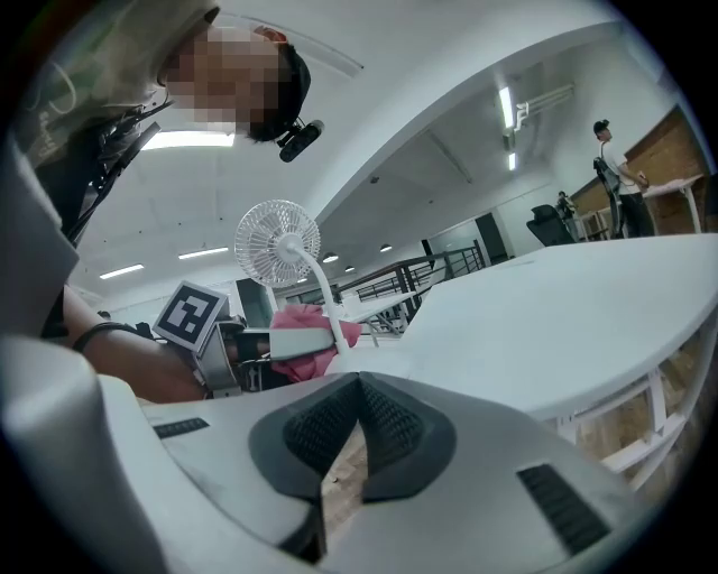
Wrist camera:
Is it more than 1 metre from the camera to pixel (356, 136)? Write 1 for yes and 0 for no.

1

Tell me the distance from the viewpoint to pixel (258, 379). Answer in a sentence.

In this image, the depth of pixel (258, 379) is roughly 0.15 metres.

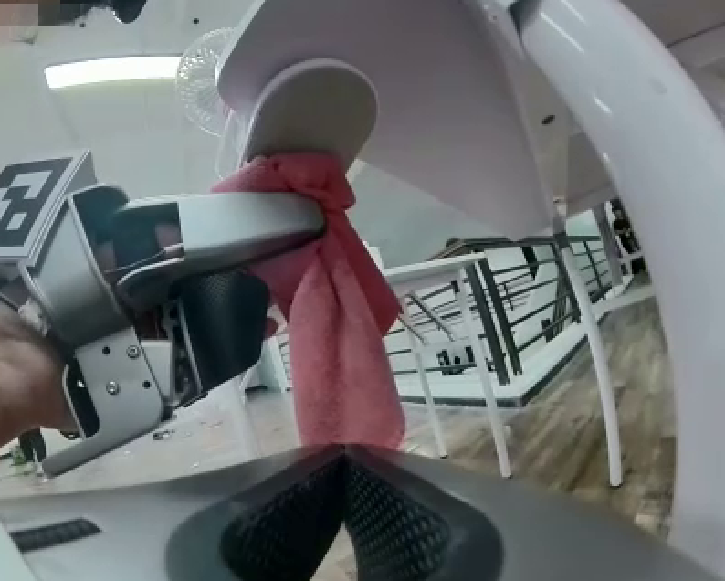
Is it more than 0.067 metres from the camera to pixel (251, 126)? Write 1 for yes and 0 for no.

1

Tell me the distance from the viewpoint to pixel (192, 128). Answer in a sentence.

In this image, the depth of pixel (192, 128) is roughly 2.80 metres.

